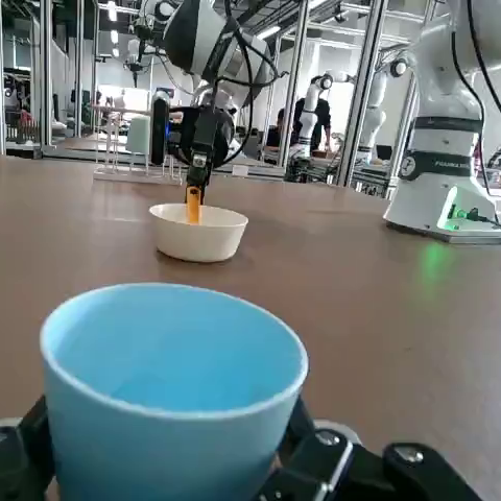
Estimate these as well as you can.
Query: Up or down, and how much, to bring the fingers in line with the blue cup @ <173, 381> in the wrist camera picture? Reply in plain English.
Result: Target offset 0.2 cm up.
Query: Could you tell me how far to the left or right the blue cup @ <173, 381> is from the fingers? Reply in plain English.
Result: 0.2 cm left or so.
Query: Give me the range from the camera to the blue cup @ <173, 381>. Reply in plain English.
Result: Maybe 15.7 cm.
